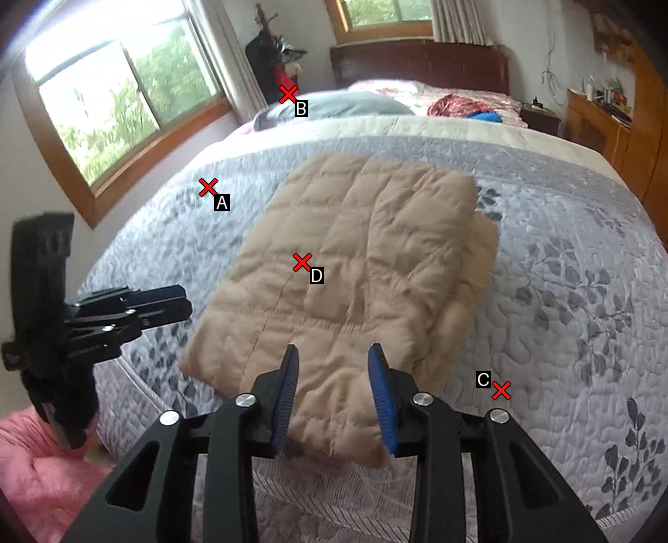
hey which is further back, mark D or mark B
mark B
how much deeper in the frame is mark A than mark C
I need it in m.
0.432
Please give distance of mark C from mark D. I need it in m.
0.216
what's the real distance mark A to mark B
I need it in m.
1.988
